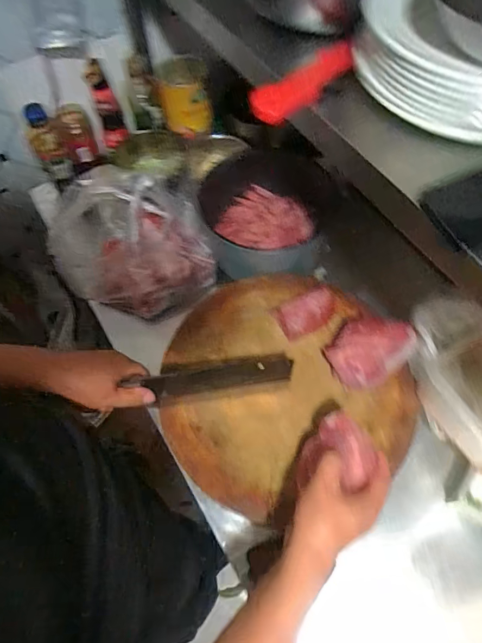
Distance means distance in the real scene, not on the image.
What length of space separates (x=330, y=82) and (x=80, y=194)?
529 mm

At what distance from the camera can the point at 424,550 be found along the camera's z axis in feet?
2.264

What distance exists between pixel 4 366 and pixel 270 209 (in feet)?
1.724

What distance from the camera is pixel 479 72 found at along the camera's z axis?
32.2 cm

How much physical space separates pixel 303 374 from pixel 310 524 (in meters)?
0.252

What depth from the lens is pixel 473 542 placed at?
0.665 metres

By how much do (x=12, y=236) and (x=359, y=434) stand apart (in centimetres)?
100.5

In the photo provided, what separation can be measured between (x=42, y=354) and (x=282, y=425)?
12.83 inches

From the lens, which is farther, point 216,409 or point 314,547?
point 216,409

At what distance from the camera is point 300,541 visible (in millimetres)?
407

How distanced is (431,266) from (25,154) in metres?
0.939

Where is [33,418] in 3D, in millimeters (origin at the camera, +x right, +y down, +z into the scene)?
(-302, 141, 607)

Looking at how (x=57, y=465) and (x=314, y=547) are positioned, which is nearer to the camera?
(x=314, y=547)

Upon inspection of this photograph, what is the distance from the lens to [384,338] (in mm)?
573

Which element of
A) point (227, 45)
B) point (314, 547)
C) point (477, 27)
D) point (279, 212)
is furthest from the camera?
point (279, 212)

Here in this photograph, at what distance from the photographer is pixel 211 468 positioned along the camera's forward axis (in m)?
0.563

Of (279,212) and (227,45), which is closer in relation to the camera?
(227,45)

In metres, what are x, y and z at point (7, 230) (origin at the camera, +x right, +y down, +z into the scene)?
(-0.604, -0.235, 1.078)

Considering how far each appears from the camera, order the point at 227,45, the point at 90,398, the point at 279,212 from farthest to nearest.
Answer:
the point at 279,212
the point at 227,45
the point at 90,398

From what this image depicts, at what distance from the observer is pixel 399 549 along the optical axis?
70.1 cm

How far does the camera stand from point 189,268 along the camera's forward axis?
735 mm

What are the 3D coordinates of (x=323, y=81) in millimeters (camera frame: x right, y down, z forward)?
(84, -245, 426)

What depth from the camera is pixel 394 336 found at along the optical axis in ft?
1.887
